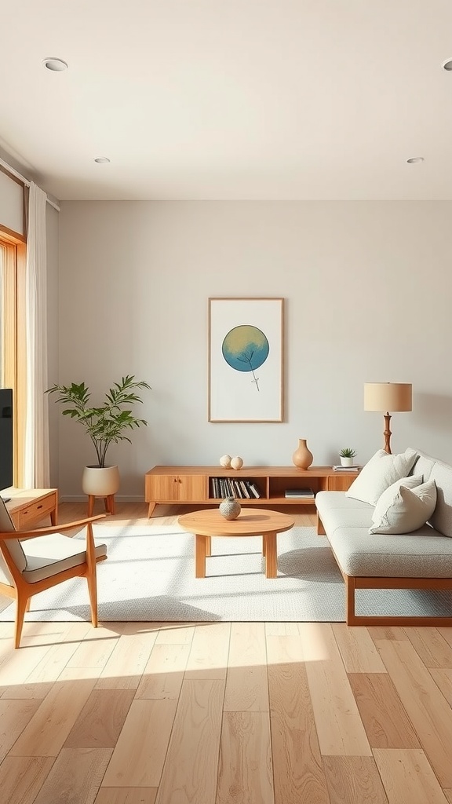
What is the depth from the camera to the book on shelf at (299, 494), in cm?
603.1
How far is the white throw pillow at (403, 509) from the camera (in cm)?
349.8
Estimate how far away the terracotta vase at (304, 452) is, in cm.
607.8
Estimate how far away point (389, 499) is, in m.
3.76
